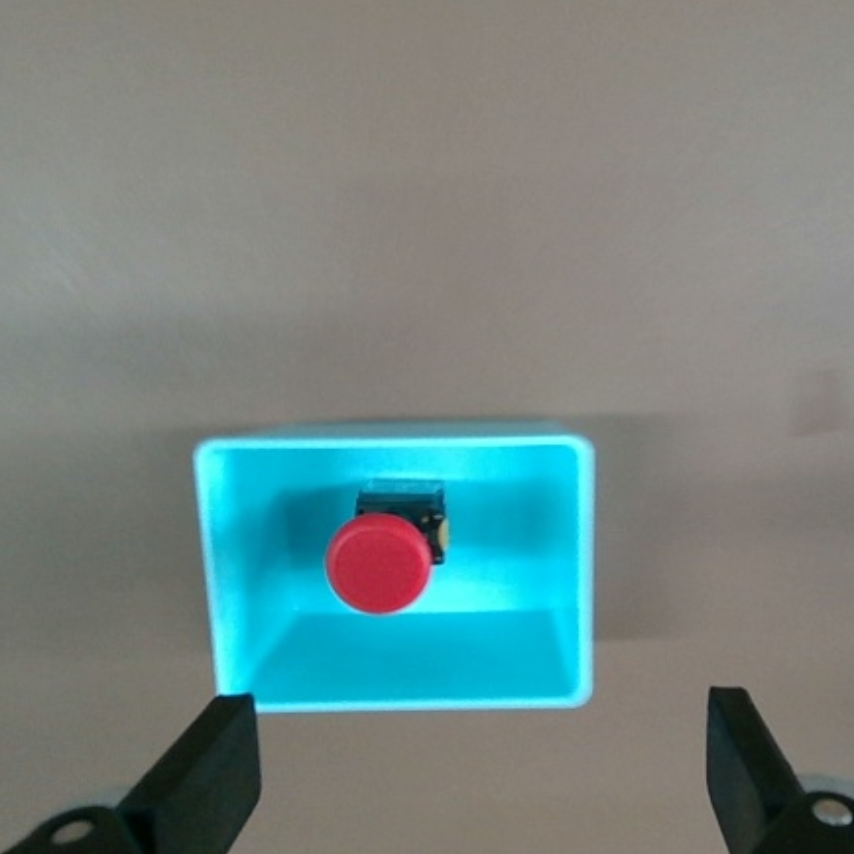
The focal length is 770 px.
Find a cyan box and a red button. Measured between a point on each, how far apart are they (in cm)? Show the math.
Cyan box: pixel (496, 630), depth ≈ 35.0 cm
Red button: pixel (378, 561), depth ≈ 27.5 cm
Gap in the image plane ≈ 6.0 cm
Depth gap = 35.0 − 27.5 = 7.5 cm
Total distance = √(gap in the image plane² + depth gap²) = √(6.0² + 7.5²) = 9.6 cm
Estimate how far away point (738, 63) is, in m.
0.324
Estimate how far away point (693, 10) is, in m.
0.320
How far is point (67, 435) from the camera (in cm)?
34.8
